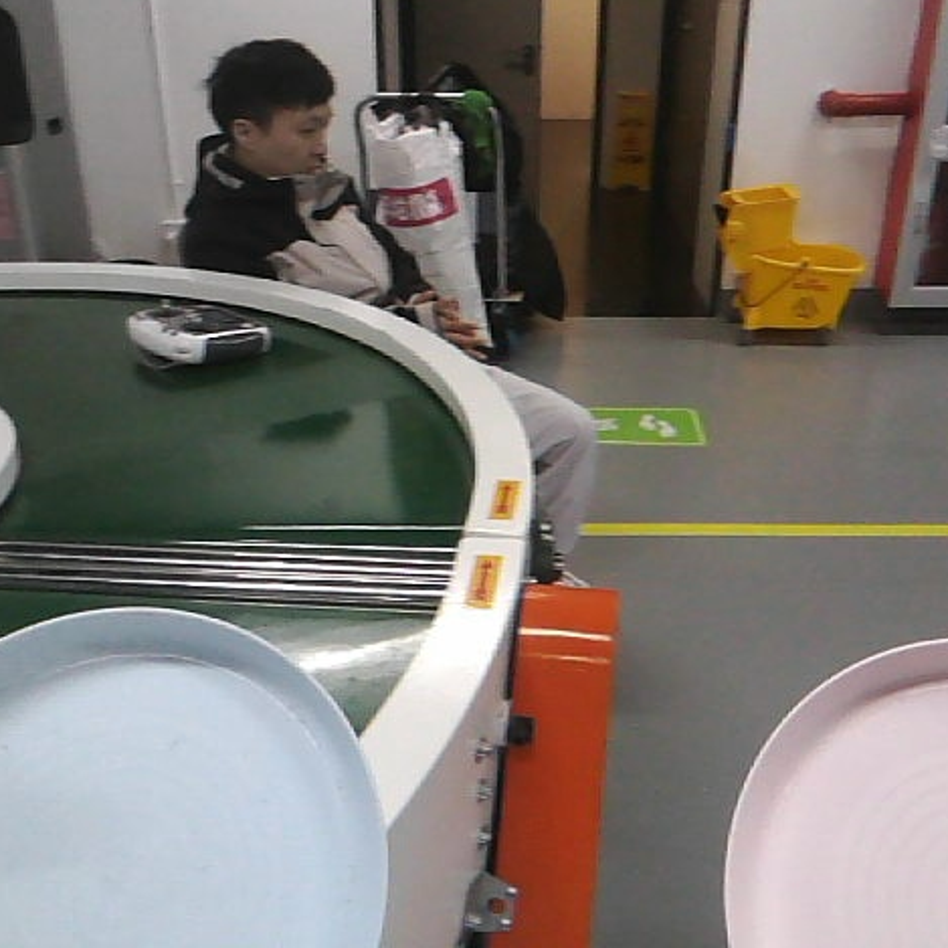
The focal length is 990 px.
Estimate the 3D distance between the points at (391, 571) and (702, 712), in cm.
116.4
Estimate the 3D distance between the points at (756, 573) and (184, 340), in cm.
144.2
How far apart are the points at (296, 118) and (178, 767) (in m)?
1.62
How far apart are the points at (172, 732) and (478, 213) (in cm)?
295.8
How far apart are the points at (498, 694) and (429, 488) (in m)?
0.41
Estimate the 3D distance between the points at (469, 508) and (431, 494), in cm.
5.9
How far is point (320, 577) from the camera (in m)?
0.96
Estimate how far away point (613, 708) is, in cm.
81.7
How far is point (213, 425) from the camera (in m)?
1.25
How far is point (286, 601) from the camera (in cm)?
91.9
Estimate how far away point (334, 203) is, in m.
1.88
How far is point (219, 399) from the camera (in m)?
1.33
